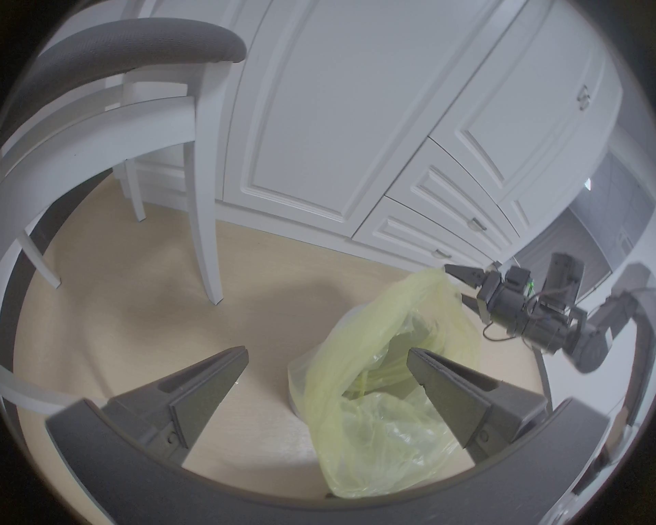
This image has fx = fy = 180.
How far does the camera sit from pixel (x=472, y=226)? 52.4 centimetres, roughly.
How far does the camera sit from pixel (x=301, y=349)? 38.3 centimetres, roughly.
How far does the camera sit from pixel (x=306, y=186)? 41.9 centimetres, roughly.
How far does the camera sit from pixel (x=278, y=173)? 38.7 centimetres, roughly.
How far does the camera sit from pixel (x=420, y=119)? 28.4 centimetres, roughly.
